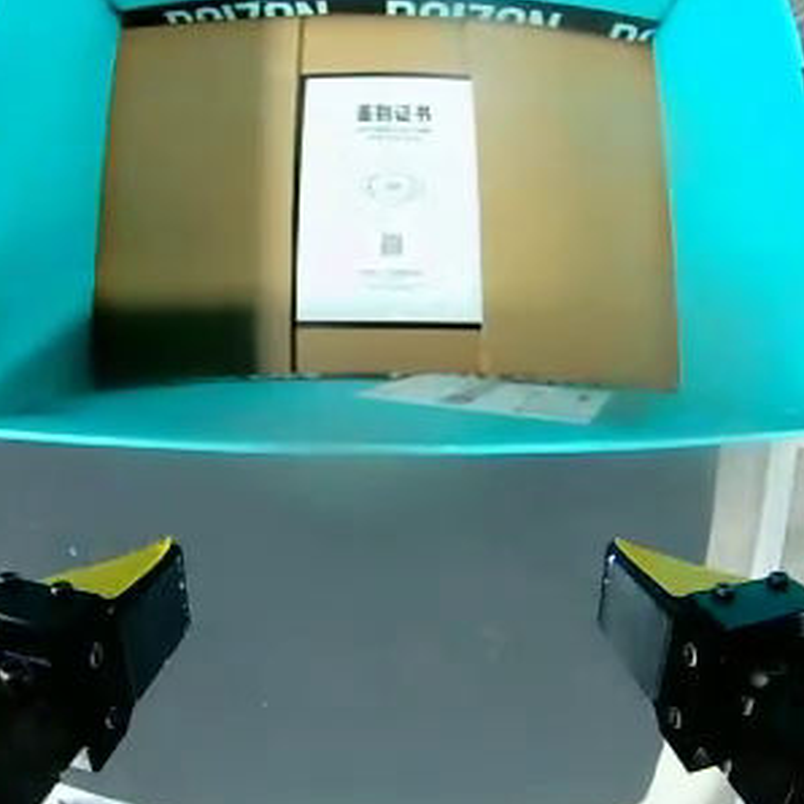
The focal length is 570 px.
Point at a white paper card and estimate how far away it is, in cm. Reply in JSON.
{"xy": [384, 198], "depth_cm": 34.4}
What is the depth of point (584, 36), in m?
0.338
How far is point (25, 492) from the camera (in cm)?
34.7
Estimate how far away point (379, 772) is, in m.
0.354
